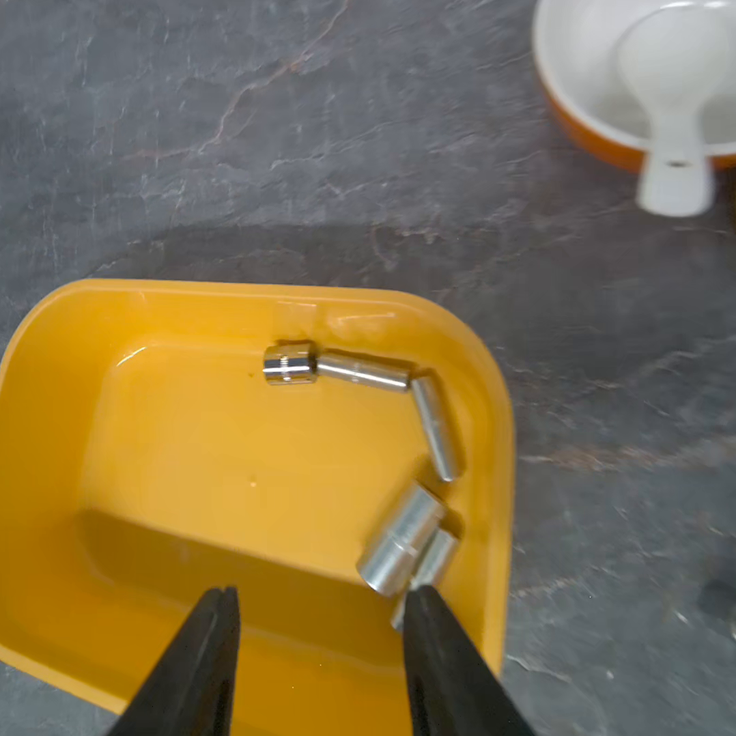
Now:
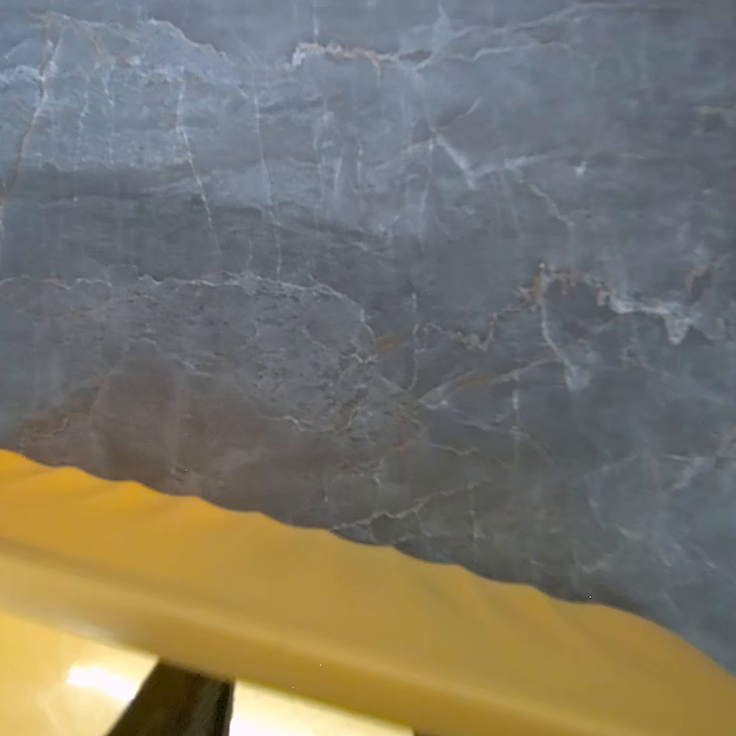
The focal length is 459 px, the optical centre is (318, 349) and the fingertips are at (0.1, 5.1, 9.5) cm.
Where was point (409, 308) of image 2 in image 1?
[320, 250]
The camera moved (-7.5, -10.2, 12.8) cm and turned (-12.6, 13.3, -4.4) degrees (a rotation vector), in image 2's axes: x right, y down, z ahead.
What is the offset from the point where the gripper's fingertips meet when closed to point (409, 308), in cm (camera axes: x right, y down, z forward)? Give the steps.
In image 1: (320, 250)
Lens distortion: small
Without the rotation = (320, 250) rotated by (12.6, -13.3, 4.4) degrees = (220, 129)
Parallax in x = 220 - 409 = -189 px
Pixels from centre = 220 - 318 = -98 px
Depth = (focal length * move right - pixels from centre * move ahead) / parallax = (459 * (-7.5) - (-98) * 12.8) / (-189) = (-3442.5 - (-1254.4)) / (-189) = -2188.1 / (-189) = 11.6 cm
Right of the camera = (x - centre x) * depth / focal length = (409 - 318) * 11.6 / 459 = 2.3 cm
Down from the camera = (y - centre y) * depth / focal length = (308 - 349) * 11.6 / 459 = -1.0 cm
Offset = (right, down, depth) - fingertips = (2.3, -1.0, 11.6) - (0.1, 5.1, 9.5) = (2.2, -6.1, 2.1) cm
Between the fingers? no
